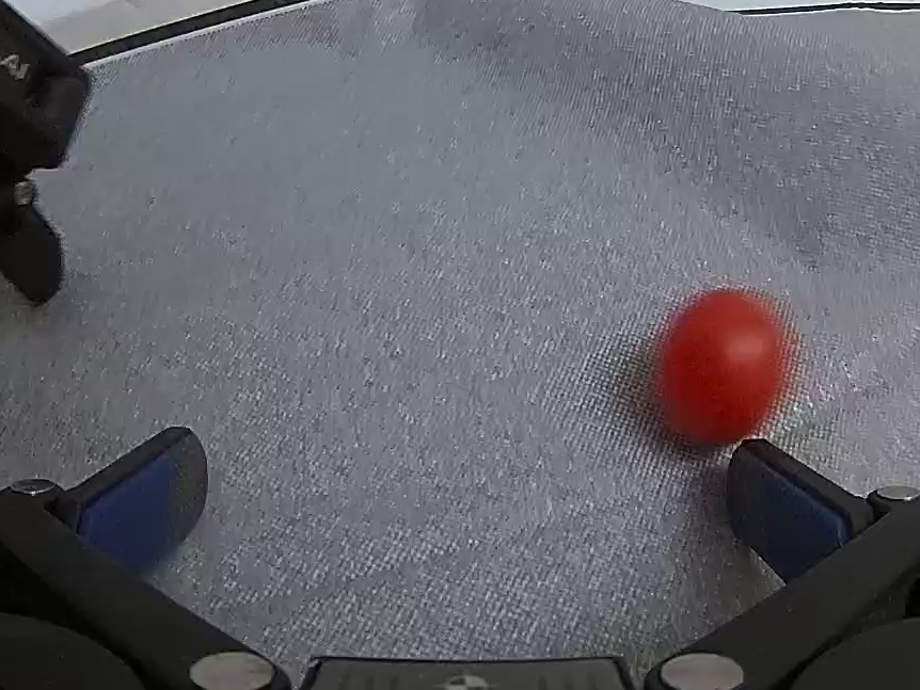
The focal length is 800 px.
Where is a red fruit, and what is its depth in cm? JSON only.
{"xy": [722, 369], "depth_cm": 13.9}
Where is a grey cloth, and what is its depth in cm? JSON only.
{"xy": [383, 239], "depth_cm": 18.7}
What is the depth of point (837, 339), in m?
0.162
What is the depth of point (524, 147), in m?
0.214
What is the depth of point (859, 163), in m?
0.198
